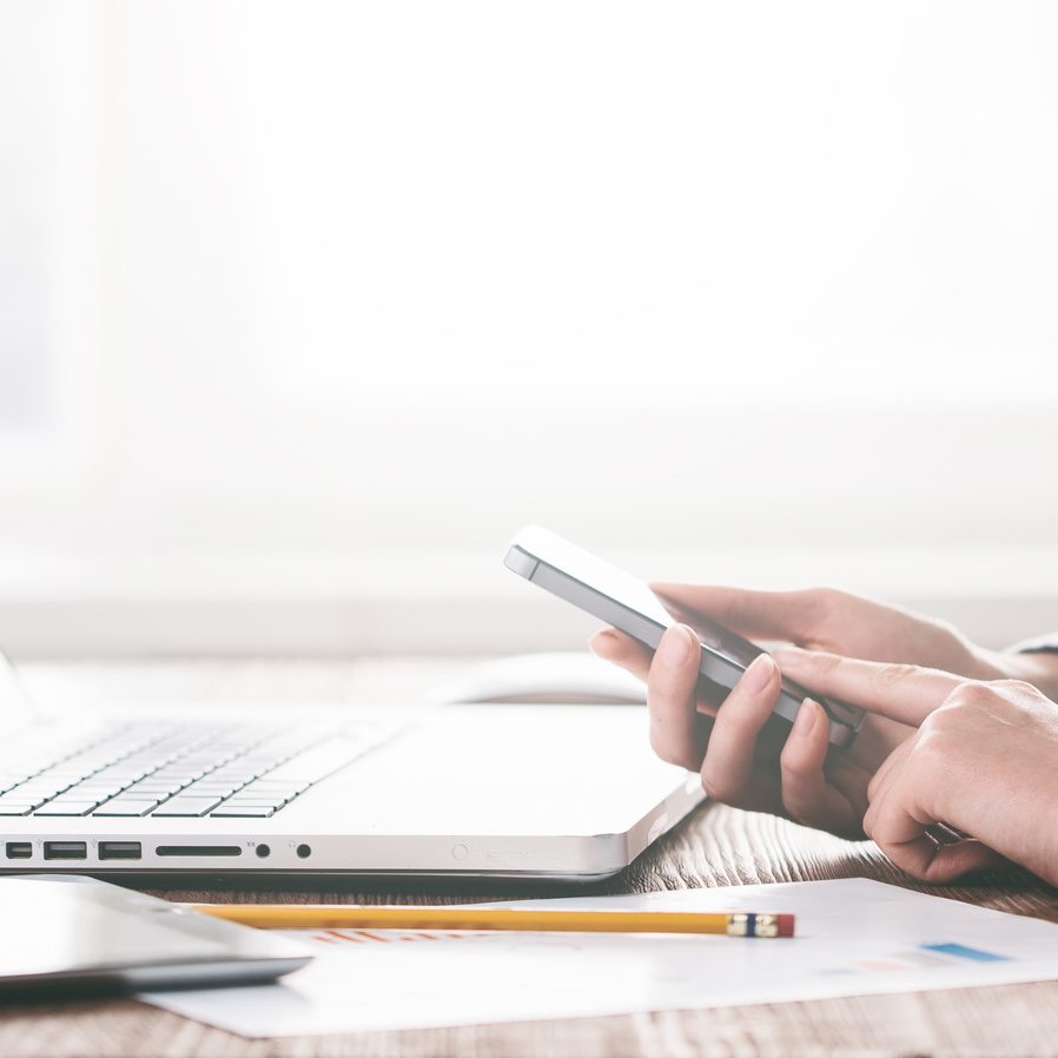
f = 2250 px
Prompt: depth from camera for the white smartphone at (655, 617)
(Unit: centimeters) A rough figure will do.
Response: 71 cm

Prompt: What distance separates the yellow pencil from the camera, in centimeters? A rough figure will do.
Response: 58 cm

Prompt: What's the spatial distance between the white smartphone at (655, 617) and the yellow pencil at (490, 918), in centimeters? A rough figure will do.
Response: 15 cm

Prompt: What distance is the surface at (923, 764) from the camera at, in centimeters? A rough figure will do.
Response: 64 cm

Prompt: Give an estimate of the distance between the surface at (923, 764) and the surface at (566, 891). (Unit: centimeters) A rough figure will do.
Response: 11 cm

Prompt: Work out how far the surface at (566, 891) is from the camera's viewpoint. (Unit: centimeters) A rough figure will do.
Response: 63 cm

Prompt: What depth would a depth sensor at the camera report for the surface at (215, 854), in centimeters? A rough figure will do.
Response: 63 cm

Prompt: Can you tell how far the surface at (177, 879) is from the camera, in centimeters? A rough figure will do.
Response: 64 cm

